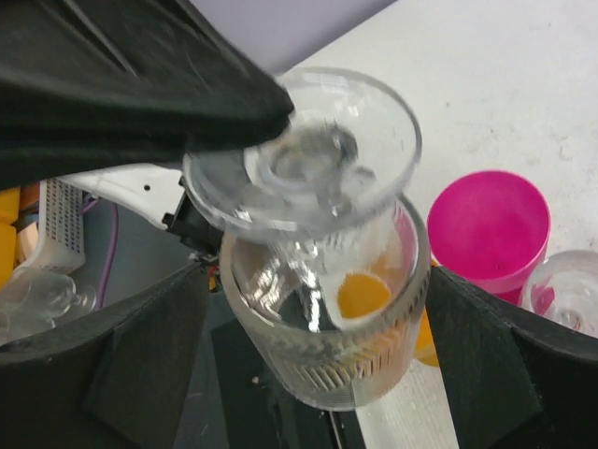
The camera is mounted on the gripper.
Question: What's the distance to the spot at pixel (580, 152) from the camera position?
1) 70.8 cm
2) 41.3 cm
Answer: 2)

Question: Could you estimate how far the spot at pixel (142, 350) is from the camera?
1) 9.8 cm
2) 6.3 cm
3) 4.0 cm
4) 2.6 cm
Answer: 1)

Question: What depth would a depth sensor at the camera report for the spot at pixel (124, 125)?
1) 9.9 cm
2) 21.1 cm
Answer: 1)

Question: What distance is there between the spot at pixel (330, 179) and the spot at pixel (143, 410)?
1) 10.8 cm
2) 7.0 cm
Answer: 2)

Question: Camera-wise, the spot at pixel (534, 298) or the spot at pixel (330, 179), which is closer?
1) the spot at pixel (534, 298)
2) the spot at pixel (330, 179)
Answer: 2)

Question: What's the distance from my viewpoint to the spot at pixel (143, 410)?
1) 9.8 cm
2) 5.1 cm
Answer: 1)

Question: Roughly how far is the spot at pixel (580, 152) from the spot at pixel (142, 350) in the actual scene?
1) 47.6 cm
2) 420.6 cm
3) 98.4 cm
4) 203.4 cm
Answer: 1)

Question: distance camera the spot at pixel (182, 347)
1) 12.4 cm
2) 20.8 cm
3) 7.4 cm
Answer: 1)

